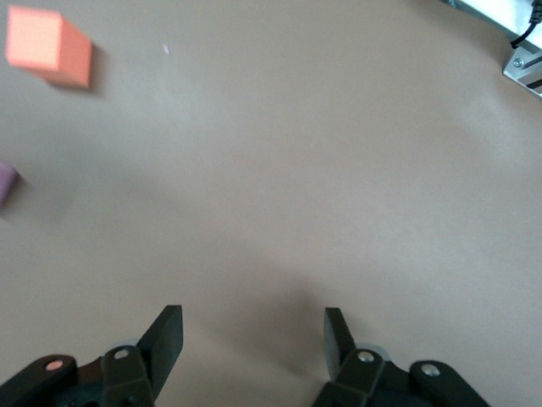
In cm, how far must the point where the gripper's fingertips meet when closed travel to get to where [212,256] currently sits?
29.9

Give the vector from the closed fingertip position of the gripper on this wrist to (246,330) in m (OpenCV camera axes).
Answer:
(-0.027, 0.110, 0.295)

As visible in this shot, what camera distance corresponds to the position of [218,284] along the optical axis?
1.494 ft

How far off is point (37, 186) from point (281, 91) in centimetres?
35.8

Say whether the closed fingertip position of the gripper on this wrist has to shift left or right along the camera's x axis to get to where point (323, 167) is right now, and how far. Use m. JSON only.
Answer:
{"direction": "right", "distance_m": 0.078}

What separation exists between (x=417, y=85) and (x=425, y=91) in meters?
0.014

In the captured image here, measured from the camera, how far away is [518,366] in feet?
1.522

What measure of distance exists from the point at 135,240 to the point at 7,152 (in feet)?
0.691

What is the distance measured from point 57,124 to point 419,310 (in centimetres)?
56.3

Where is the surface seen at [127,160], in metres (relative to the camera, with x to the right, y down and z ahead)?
(-0.199, -0.063, 0.446)

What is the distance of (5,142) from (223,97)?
0.303 meters

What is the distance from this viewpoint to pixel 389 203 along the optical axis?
17.74 inches

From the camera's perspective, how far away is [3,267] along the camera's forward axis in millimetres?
453

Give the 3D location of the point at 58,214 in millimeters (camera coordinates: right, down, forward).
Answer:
(-298, 10, 449)

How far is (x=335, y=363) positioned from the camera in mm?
133

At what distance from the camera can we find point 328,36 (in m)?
0.438

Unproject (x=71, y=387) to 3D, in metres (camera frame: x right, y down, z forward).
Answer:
(-0.063, 0.056, 0.102)

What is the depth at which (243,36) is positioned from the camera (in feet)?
1.436

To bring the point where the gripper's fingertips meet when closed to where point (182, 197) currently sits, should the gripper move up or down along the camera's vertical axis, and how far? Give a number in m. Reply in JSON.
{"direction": "up", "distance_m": 0.076}

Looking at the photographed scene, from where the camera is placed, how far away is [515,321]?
0.460 metres

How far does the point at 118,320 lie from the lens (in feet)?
1.501

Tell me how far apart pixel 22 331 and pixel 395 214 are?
54.7cm
